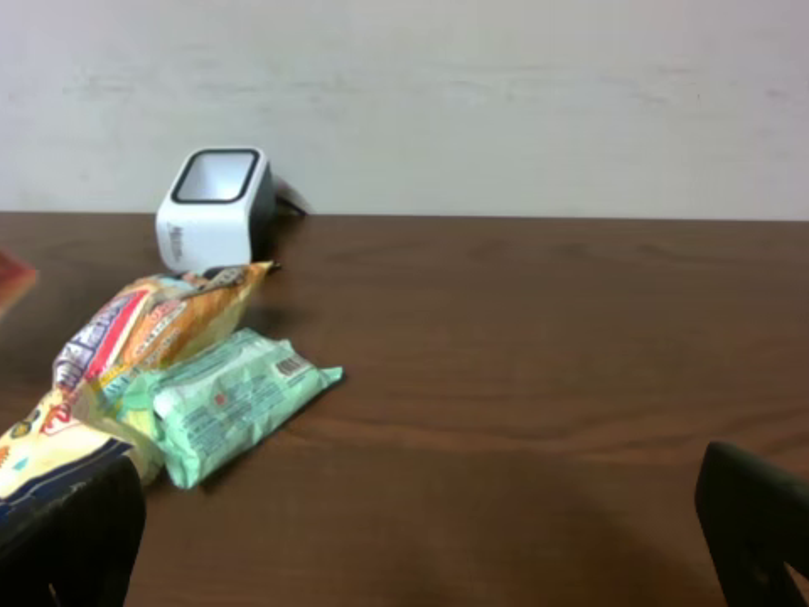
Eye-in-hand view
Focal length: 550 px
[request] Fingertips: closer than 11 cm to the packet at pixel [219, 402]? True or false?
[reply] false
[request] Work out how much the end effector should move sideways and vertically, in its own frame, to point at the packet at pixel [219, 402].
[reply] left 10.8 cm / down 10.9 cm
